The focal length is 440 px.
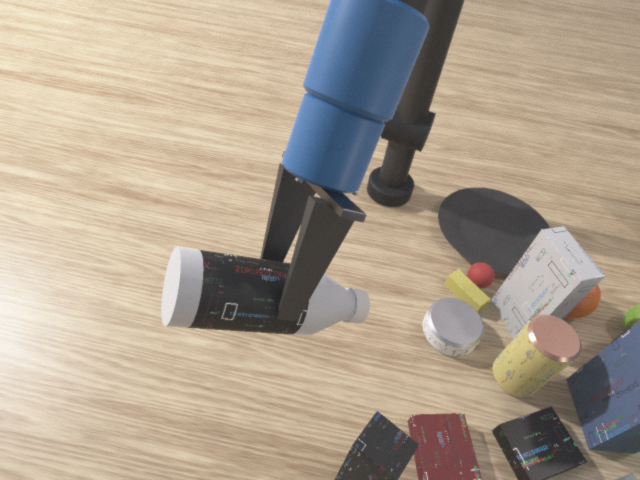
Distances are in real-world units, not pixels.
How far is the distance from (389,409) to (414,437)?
0.05 metres

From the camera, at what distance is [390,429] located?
39.7cm

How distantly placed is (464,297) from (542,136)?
0.57m

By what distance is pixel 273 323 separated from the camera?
0.32 metres

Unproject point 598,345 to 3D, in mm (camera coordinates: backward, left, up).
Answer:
(-689, -435, -165)

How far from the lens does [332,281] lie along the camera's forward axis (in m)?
0.36

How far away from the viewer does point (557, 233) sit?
1.935 feet

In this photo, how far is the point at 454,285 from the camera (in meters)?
0.72

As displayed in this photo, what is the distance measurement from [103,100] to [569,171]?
104.5 centimetres

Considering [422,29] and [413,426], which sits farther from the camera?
[413,426]

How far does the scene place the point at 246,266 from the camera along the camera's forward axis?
31.7 cm

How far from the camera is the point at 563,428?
570mm

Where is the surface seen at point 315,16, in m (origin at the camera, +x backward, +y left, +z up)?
(-1.367, 0.014, 0.693)

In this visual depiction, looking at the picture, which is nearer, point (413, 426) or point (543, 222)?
point (413, 426)

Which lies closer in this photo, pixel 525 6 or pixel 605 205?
pixel 605 205

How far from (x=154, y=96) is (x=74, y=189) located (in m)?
0.32

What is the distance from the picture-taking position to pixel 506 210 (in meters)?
0.86

